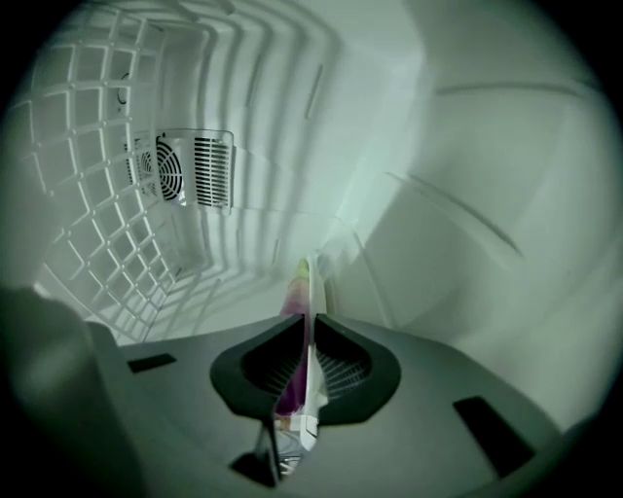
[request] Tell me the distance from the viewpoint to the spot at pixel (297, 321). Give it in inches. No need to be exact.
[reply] Looks like 4 in.
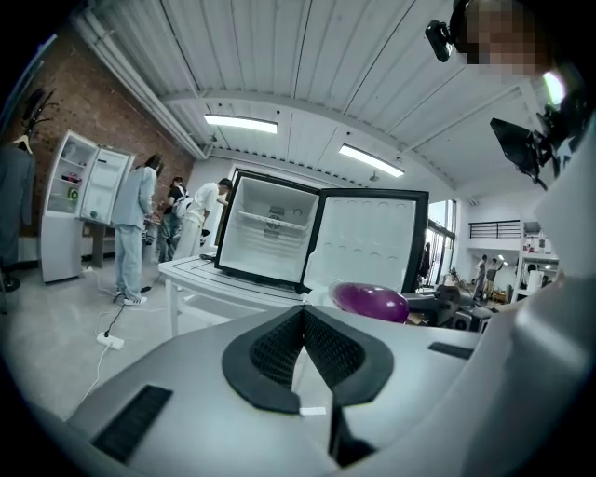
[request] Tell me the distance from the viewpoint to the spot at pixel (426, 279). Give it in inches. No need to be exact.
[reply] Looks like 138 in.
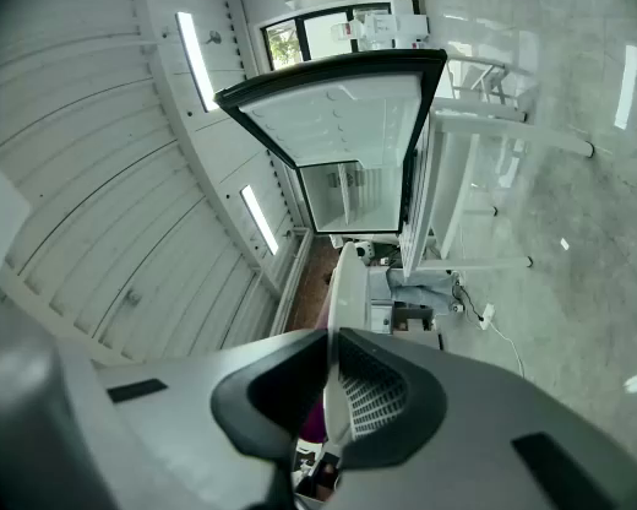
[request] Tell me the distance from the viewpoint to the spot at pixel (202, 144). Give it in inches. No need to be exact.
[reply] Looks like 75 in.
